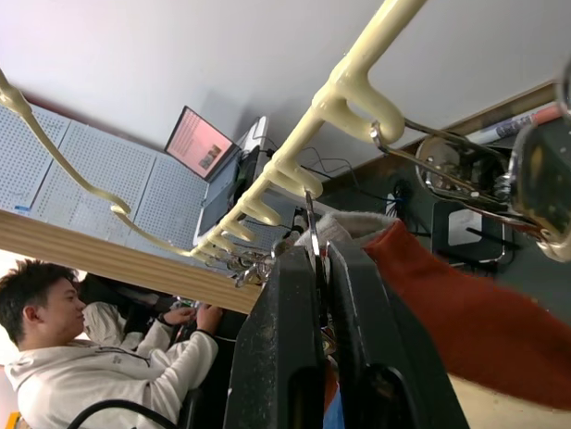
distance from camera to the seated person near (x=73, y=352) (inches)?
35.3 in
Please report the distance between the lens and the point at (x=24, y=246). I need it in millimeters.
457 mm
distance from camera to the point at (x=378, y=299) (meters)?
0.072 m
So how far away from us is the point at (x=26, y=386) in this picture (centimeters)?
84.3 cm
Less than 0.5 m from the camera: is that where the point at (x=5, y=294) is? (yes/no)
no
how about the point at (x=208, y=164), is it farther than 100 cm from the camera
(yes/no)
yes
